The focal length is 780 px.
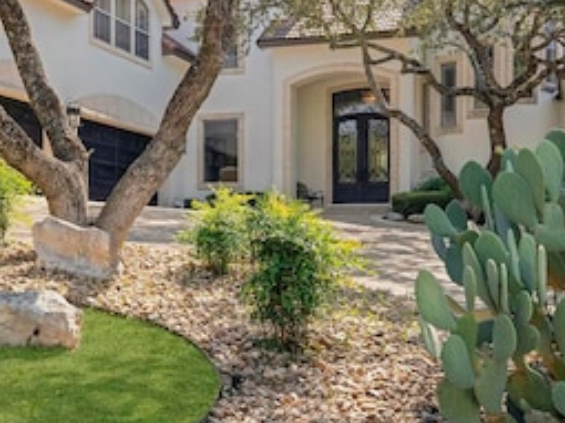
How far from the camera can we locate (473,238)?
13.0 ft

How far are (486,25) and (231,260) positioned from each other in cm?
913

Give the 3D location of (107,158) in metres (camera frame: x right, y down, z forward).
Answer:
(-4.65, -1.40, 20.70)

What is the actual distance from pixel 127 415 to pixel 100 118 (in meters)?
16.4

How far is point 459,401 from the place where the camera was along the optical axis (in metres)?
3.08

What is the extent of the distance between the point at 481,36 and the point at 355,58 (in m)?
6.31

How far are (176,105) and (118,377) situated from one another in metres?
4.07

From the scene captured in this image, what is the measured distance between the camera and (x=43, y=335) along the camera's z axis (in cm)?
522

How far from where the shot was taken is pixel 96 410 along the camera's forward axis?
4.27 m

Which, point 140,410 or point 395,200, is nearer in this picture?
point 140,410

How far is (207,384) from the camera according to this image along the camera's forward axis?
4.84 meters

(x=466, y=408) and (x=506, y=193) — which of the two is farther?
(x=506, y=193)

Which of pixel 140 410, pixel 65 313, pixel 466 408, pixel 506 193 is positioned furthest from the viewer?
pixel 65 313

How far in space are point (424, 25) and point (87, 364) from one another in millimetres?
11451

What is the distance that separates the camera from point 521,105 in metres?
20.7

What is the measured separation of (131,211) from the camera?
26.2 feet

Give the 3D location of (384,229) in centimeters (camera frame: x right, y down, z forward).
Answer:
(203, 36, 1575)

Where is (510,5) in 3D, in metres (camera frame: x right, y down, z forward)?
(3.85, -3.48, 13.46)

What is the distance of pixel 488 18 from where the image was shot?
14272 millimetres

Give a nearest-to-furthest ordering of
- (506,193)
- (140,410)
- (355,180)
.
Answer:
(506,193), (140,410), (355,180)

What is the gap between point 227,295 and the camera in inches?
269

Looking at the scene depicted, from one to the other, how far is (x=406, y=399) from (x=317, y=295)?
3.37 ft

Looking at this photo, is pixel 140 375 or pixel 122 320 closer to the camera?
pixel 140 375
